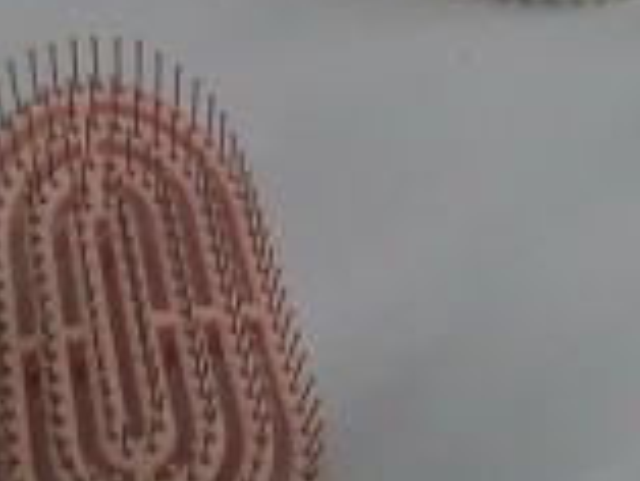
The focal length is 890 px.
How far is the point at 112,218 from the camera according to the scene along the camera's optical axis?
195mm

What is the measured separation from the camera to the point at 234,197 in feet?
0.682

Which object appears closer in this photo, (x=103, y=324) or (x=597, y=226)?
(x=103, y=324)

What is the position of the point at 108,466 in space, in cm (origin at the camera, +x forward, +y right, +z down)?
(16.8, -4.1, 4.4)

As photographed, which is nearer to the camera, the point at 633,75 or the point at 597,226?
the point at 597,226

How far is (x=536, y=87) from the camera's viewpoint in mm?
250

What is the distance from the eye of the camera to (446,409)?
19.9 cm

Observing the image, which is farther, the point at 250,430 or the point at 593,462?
the point at 593,462

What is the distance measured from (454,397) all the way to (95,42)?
0.132 m

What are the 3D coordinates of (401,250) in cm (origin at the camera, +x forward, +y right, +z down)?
(21.8, 1.9, 0.2)

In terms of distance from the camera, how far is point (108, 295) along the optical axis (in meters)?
0.187

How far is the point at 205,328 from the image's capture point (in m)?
0.188

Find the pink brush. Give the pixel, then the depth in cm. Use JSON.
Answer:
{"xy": [124, 385], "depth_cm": 17.8}

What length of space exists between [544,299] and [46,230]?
11.6 cm

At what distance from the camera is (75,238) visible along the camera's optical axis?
0.628 feet

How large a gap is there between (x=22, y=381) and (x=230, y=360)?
0.141ft

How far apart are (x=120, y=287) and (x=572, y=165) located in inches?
4.82

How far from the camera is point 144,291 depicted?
0.616ft
